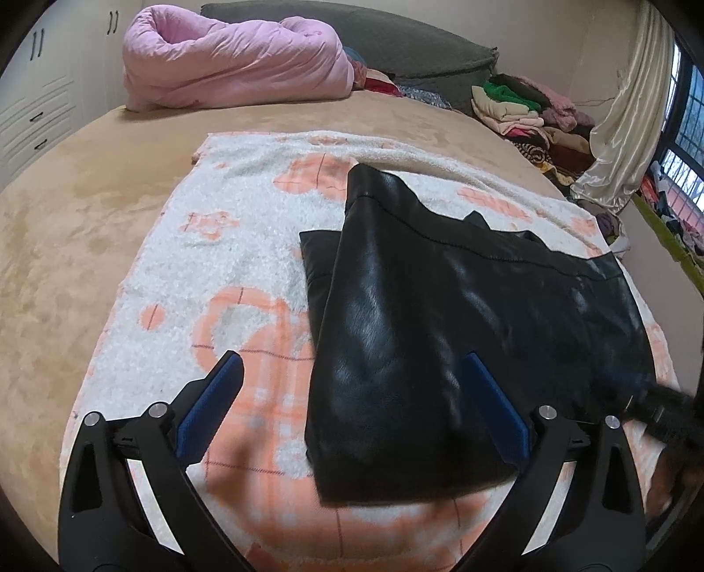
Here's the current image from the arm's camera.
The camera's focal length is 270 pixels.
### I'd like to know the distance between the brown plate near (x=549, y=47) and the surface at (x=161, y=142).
I'd need a view that shows the brown plate, and this one doesn't.

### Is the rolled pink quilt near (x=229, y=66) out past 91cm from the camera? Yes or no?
No.

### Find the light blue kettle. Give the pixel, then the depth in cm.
I'd need a view that shows the light blue kettle, and this one doesn't.

